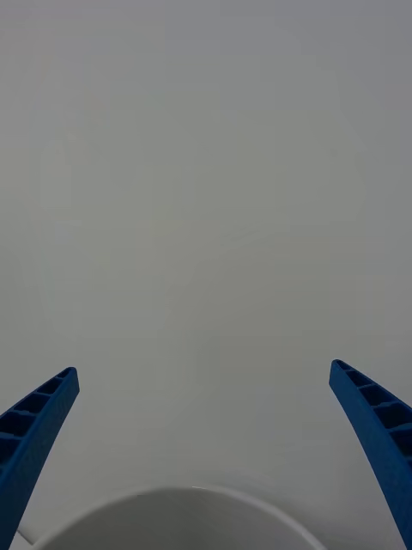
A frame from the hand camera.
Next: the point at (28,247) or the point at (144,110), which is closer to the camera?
point at (144,110)
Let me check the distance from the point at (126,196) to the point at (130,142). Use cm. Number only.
5.2
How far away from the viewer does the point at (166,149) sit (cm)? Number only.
30.8
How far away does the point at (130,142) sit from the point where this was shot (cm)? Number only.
32.2
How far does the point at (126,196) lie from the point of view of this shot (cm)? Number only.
32.2
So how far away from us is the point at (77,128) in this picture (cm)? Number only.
35.0
